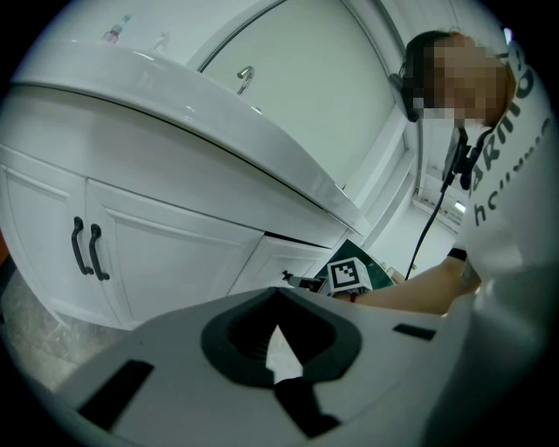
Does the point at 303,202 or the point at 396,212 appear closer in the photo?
the point at 303,202

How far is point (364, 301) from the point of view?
0.698 feet

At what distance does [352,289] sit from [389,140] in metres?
1.716

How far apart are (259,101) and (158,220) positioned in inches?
32.26

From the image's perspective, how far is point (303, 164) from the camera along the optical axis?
6.30 inches

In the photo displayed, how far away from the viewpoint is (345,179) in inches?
50.67

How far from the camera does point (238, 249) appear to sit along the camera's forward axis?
0.243m

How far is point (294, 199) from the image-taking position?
0.774 ft

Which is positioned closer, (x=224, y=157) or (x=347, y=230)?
(x=224, y=157)

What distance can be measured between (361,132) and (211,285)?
160.4cm

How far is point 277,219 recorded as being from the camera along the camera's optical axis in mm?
245

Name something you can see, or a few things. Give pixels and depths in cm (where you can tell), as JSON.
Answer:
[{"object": "faucet", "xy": [247, 79]}, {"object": "white vanity", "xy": [167, 253], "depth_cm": 17.5}]

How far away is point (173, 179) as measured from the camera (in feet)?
0.426

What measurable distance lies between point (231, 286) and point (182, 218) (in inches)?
8.50

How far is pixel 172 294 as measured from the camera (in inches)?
8.79

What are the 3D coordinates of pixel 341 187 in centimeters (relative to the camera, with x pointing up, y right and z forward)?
(40.0, 67.8, 132.3)

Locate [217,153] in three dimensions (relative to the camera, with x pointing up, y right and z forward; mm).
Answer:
(85, -72, 138)

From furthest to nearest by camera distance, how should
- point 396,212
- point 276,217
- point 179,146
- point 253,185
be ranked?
point 396,212
point 276,217
point 253,185
point 179,146
